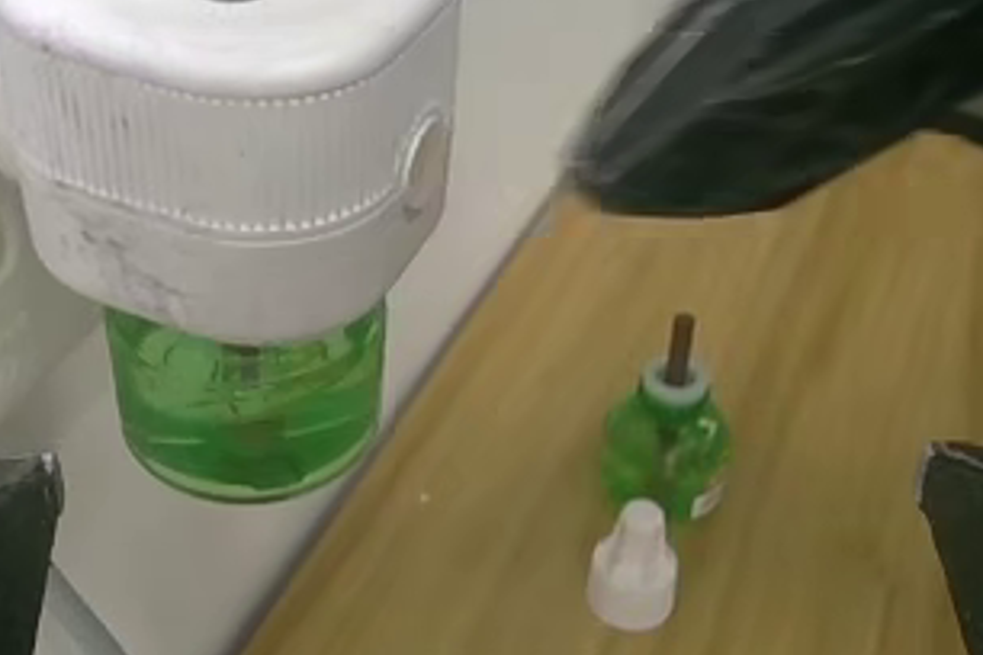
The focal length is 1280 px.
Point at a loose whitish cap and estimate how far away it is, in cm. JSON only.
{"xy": [634, 573], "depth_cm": 38.8}
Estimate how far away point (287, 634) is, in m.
0.401
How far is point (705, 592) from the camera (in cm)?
40.4
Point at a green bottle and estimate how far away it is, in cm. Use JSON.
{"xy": [239, 393], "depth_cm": 18.9}
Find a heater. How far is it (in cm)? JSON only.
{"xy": [226, 56], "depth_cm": 15.1}
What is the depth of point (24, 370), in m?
0.229
